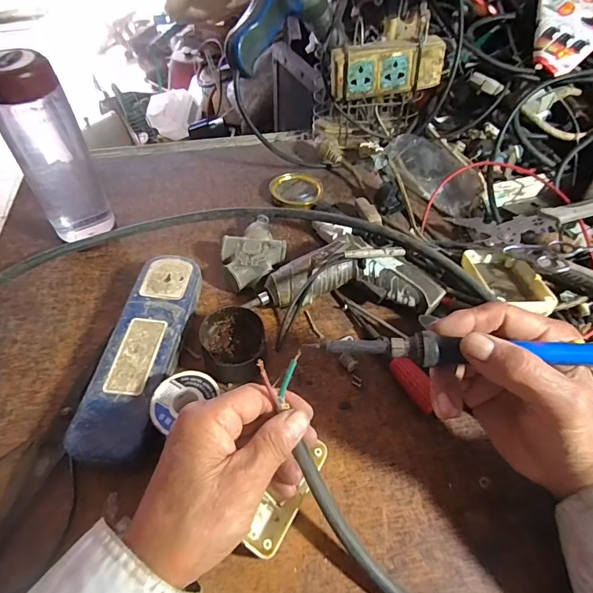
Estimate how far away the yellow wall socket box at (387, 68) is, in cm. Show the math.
Endpoints: (330, 76), (444, 60)
True size ≈ 14.3 cm
Size in the image = √((444 - 330)² + (76 - 60)²) = 115 px
Focal length ≈ 400 px
Distance from the camera = focal length · true size / size in the image = 400 · 14.3 / 115 = 49.7 cm
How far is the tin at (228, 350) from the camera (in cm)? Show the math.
Endpoints: (234, 306), (234, 385)
True size ≈ 7.2 cm
Size in the image = 385 - 306 = 79 px
Distance from the camera = focal length · true size / size in the image = 400 · 7.2 / 79 = 36.5 cm
